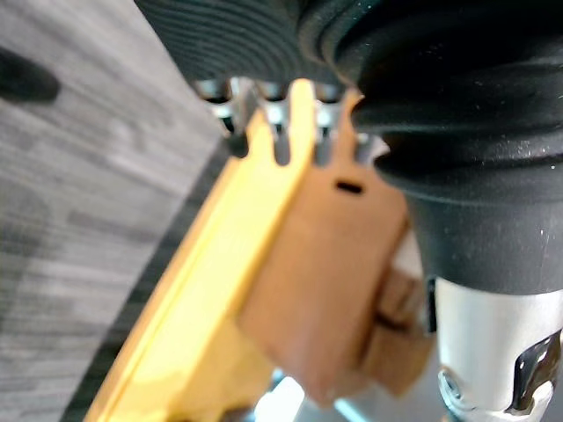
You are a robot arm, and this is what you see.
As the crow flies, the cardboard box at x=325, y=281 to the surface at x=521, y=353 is 18 in.
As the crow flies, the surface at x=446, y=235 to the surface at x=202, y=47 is 3 in.
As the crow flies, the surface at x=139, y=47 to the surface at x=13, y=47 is 8 in.
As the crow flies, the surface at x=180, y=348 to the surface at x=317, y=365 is 11 in.
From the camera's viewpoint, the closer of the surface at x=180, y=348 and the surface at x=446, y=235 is the surface at x=446, y=235.
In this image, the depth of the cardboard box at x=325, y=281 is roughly 21 in.
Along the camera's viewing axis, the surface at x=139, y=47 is 21 in out.
